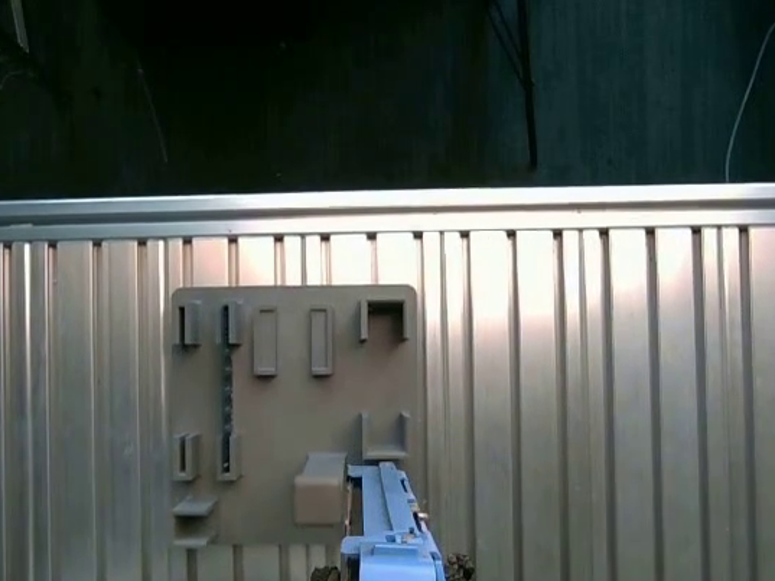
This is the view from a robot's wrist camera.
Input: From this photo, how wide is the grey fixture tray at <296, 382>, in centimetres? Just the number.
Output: 21.0
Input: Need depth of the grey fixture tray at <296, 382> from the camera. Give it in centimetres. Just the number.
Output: 47.4
